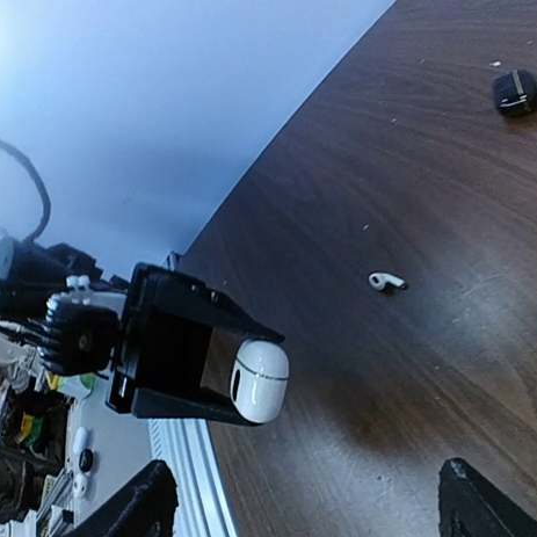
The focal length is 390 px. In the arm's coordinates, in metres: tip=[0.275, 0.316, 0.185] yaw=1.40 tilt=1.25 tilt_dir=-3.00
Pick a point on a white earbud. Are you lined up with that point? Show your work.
White earbud: at (386, 280)
Where the gripper would land if lowered vertically: (502, 502)
Offset right in the picture ≈ -0.048 m
Offset up in the picture ≈ 0.196 m
Picture right, in the arm's axes = (cos(yaw), sin(yaw)) = (cos(1.40), sin(1.40)) = (0.170, 0.985)
Picture up, in the arm's axes = (-sin(yaw), cos(yaw)) = (-0.985, 0.170)
Move = offset right × picture right + offset up × picture up = -0.048 × (0.170, 0.985) + 0.196 × (-0.985, 0.170) = (-0.201, -0.014) m
Target = tip + move = (0.275, 0.316) + (-0.201, -0.014) = (0.074, 0.302) m
Length of the move = √((-0.201)² + (-0.014)²) = 0.201 m
Lined up (within 0.02 m)? 0.201 ≥ 0.02, so no
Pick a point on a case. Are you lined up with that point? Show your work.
Case: at (260, 381)
Where the gripper would land if lowered vertically: (502, 502)
Offset right in the picture ≈ -0.071 m
Offset up in the picture ≈ 0.071 m
Picture right, in the arm's axes = (cos(yaw), sin(yaw)) = (cos(1.40), sin(1.40)) = (0.170, 0.985)
Picture up, in the arm's axes = (-sin(yaw), cos(yaw)) = (-0.985, 0.170)
Move = offset right × picture right + offset up × picture up = -0.071 × (0.170, 0.985) + 0.071 × (-0.985, 0.170) = (-0.082, -0.058) m
Target = tip + move = (0.275, 0.316) + (-0.082, -0.058) = (0.193, 0.258) m
Length of the move = √((-0.082)² + (-0.058)²) = 0.100 m
Lined up (within 0.02 m)? 0.100 ≥ 0.02, so no
